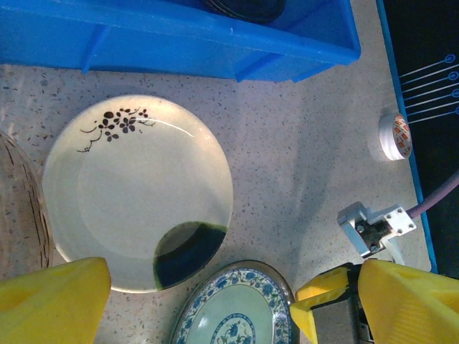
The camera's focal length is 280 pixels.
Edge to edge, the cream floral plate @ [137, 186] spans 5.8 inches.
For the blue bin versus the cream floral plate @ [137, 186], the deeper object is the cream floral plate.
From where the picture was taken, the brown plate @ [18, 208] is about 6.9 inches away.
